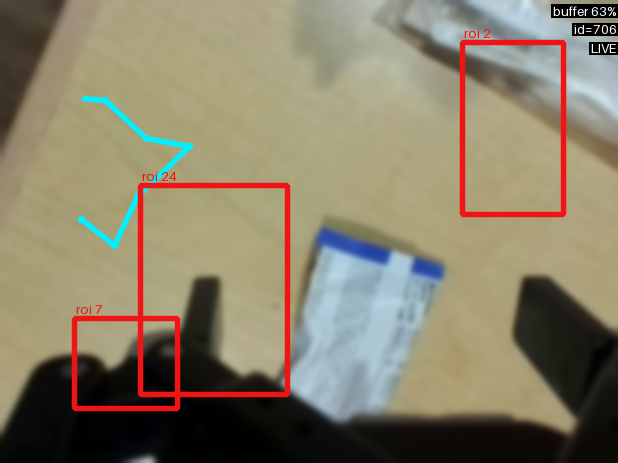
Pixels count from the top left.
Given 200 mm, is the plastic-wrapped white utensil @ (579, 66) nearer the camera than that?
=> Nope.
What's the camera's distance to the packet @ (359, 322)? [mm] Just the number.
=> 306
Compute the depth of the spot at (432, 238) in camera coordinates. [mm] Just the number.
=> 310
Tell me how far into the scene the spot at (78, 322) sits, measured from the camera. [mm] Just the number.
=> 310
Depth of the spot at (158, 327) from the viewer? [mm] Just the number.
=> 311
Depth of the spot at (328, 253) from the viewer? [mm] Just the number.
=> 303
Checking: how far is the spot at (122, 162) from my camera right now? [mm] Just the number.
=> 303
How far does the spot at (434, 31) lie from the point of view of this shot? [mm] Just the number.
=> 292
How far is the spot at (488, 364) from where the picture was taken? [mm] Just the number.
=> 314
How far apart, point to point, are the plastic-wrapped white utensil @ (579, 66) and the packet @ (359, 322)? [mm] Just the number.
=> 171
